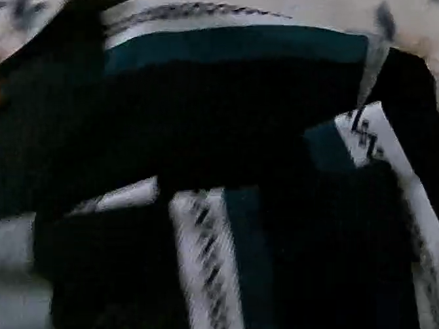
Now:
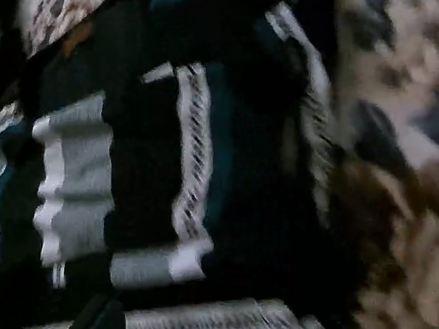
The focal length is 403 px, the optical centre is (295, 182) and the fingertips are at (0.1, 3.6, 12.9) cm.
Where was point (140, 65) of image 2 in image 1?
[93, 173]
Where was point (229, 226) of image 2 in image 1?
out of view
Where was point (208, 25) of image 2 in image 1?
[220, 116]
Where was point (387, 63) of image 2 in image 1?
out of view
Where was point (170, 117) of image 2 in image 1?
[162, 277]
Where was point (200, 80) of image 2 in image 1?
[217, 217]
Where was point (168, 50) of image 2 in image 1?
[145, 151]
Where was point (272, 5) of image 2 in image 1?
[353, 106]
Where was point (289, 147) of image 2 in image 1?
out of view
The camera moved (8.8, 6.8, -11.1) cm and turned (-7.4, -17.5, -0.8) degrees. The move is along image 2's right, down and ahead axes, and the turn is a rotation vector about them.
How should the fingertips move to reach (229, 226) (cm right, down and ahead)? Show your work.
Same point in image 1: out of view, so can't triangulate
Depth ≈ 26.5 cm
Right of the camera ≈ -4.5 cm
Down from the camera ≈ 2.9 cm
From the fingertips = (right, down, depth) - fingertips = (-4.5, 2.9, 26.5) - (0.1, 3.6, 12.9) = (-4.6, -0.7, 13.6) cm
Between the fingers? no
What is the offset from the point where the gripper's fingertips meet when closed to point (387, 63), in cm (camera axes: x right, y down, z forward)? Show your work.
Same point in image 1: out of view, so can't triangulate
Depth ≈ 26.1 cm
Right of the camera ≈ 6.2 cm
Down from the camera ≈ -8.1 cm
From the fingertips = (right, down, depth) - fingertips = (6.2, -8.1, 26.1) - (0.1, 3.6, 12.9) = (6.1, -11.7, 13.2) cm
Between the fingers? no
